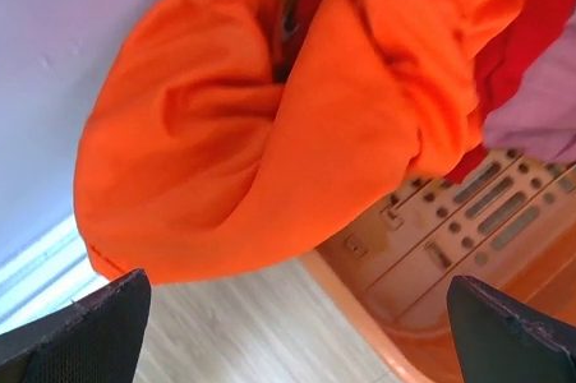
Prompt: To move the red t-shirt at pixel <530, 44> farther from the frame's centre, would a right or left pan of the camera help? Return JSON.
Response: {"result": "left"}

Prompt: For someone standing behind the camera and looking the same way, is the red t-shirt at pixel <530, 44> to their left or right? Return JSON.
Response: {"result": "right"}

